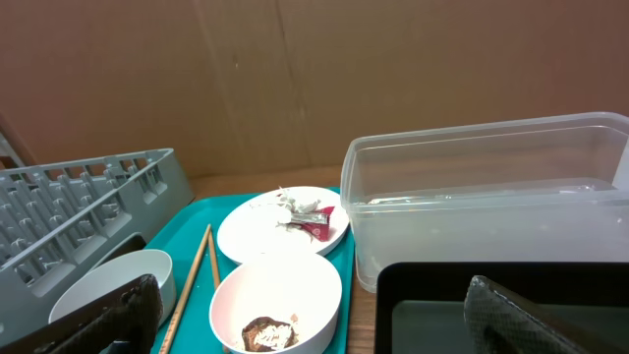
the black tray seen at (582,289) forward separation from the gripper tips along the gripper's axis: 0.130 meters
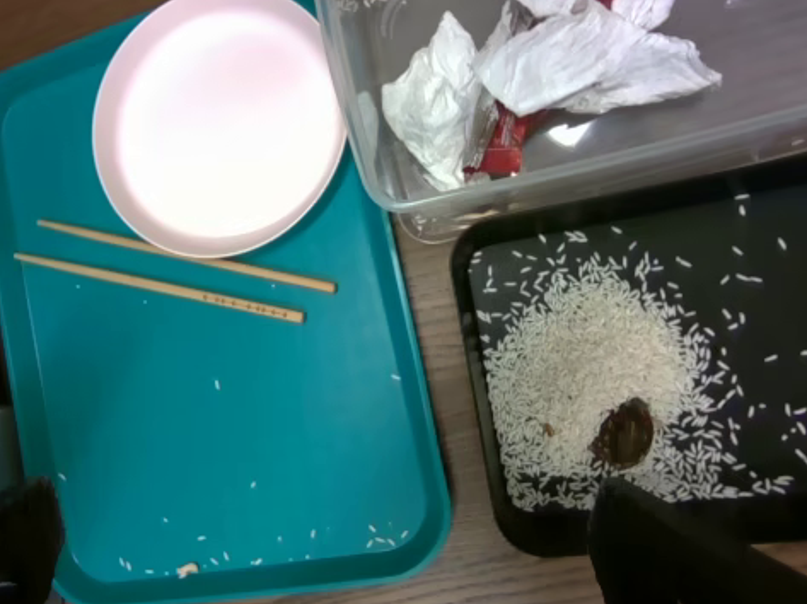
the teal tray seen at (227,427) forward separation from the gripper tips along the gripper's axis: 0.243 meters
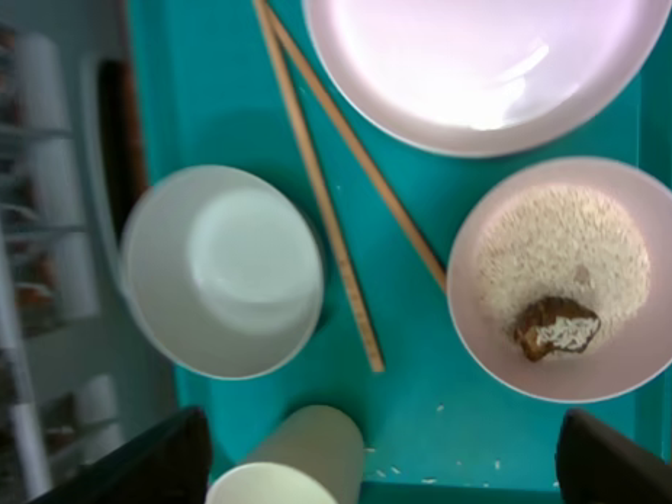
the teal tray seen at (214,115) forward separation from the gripper tips along the gripper's axis: 0.232 meters
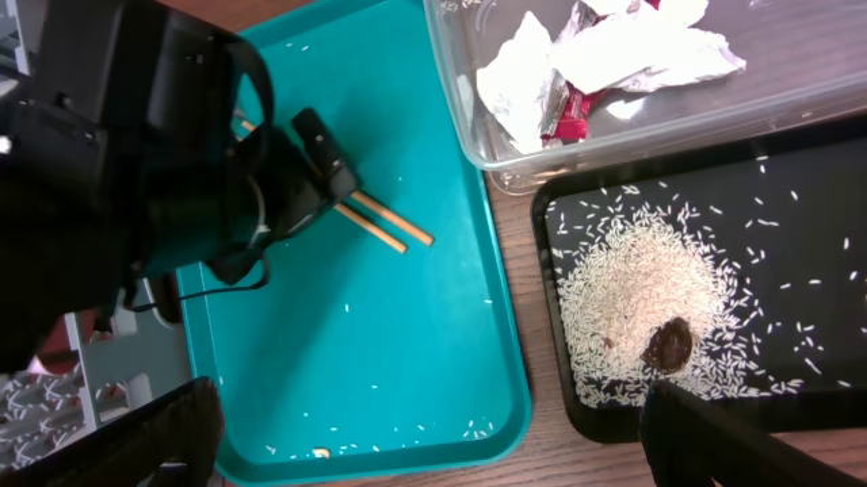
the teal tray seen at (369,349) forward separation from the gripper tips along the gripper's axis: 0.236 meters
